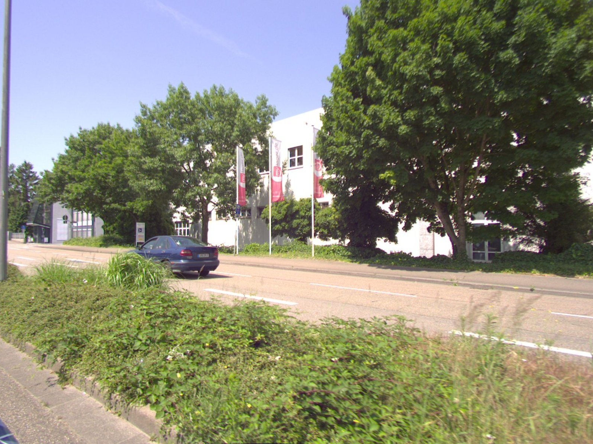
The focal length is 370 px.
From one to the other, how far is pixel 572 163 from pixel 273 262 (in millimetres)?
12292

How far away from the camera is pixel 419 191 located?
1835cm

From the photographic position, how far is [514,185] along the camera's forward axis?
16080 millimetres

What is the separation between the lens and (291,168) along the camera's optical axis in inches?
1423

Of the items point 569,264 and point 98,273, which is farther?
point 569,264

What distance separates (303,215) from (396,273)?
1141 centimetres

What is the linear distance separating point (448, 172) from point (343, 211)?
556cm

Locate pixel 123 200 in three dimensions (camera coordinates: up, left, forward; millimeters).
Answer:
(2140, 17905, 37011)

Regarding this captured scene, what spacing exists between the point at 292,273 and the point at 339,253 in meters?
6.43

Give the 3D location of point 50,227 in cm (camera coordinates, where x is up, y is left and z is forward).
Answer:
(-107, 5035, 7206)

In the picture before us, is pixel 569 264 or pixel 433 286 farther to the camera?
pixel 569 264

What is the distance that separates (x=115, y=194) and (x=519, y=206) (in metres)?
33.2

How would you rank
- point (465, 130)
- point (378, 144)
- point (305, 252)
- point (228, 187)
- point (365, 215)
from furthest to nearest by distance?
point (228, 187), point (305, 252), point (365, 215), point (378, 144), point (465, 130)

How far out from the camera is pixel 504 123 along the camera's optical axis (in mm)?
13040

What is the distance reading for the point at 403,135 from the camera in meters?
13.6

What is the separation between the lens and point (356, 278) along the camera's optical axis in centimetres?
1288

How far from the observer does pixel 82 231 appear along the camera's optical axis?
231ft

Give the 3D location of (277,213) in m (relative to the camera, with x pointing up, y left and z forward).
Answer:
(0.54, 1.33, 25.17)

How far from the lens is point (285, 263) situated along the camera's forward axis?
18194 millimetres

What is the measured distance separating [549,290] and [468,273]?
3.21 m

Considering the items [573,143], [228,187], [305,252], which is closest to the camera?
[573,143]

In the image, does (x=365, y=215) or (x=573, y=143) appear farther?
(x=365, y=215)

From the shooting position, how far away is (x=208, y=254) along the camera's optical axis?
1075cm
